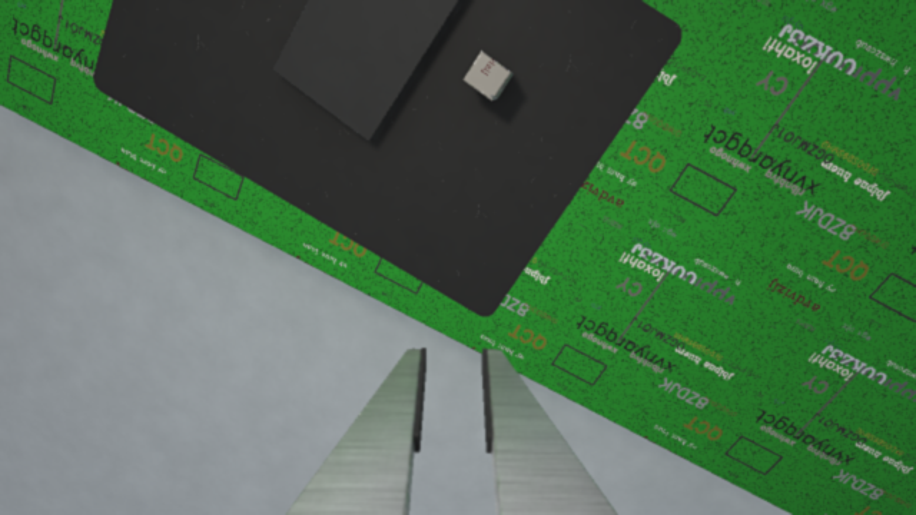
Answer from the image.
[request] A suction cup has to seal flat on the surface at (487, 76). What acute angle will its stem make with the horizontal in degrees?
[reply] 90
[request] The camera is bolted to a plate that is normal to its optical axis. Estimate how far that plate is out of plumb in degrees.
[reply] 69
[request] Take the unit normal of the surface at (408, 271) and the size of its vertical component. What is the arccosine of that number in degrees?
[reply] 1
